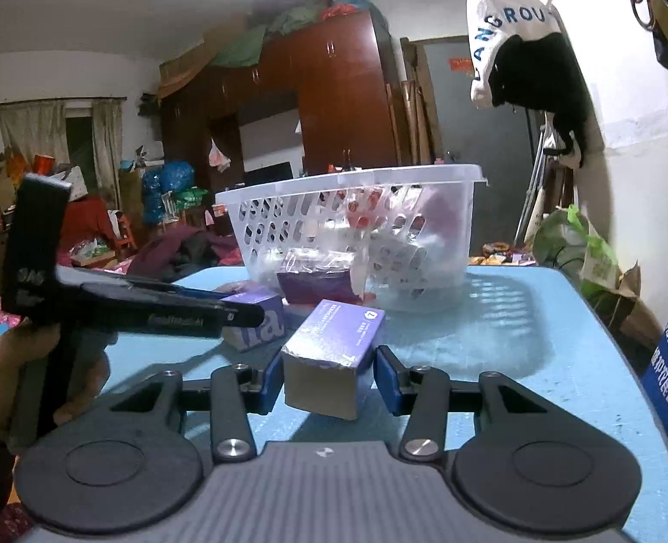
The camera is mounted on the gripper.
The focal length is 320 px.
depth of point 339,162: 2.46 meters.
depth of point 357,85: 2.19 meters.
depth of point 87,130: 2.60 meters.
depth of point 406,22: 2.27 meters.
